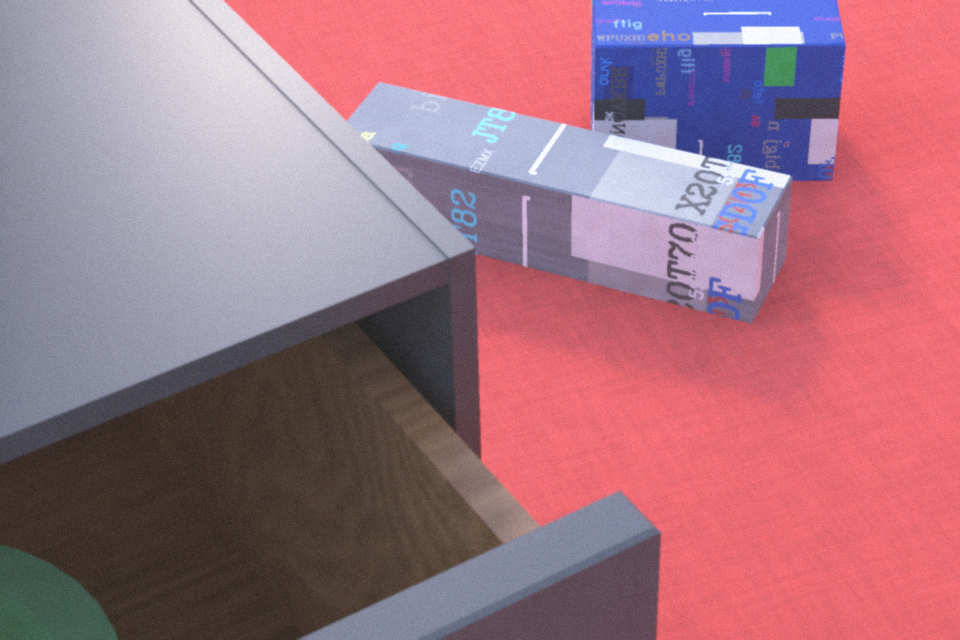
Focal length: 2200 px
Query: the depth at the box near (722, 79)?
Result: The distance between the lens and the box near (722, 79) is 90.9 cm.
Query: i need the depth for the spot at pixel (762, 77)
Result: The scene depth at the spot at pixel (762, 77) is 90.8 cm.
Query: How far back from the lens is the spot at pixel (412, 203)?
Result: Looking through the camera, the spot at pixel (412, 203) is about 42.1 cm away.
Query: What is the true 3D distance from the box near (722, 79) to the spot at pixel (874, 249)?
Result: Going straight from the box near (722, 79) to the spot at pixel (874, 249) covers 9.4 cm.
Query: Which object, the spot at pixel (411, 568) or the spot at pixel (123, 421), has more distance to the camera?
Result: Depth comparison of the spot at pixel (411, 568) and the spot at pixel (123, 421): the farther is the spot at pixel (123, 421).
